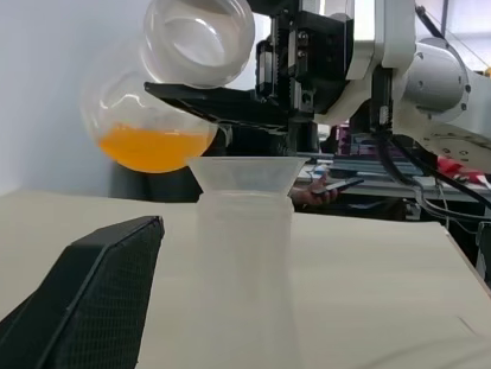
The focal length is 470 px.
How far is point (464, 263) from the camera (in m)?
0.590
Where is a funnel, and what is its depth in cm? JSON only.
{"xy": [270, 175], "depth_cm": 19.3}
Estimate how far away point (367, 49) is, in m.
0.218
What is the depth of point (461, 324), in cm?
40.8
